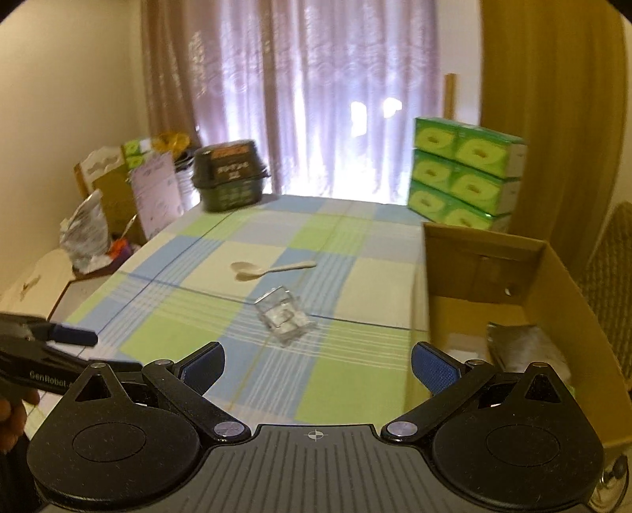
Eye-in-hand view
[request] please estimate depth for point <317, 113>
[reply] 1.46 m.
[request] Could you tell me how far apart point <128, 122> and point <185, 141> really are?
[reply] Around 0.62 m.
[request] Which is the closer of the two, point <185, 141> or point <314, 224>?
[reply] I'd say point <314, 224>.
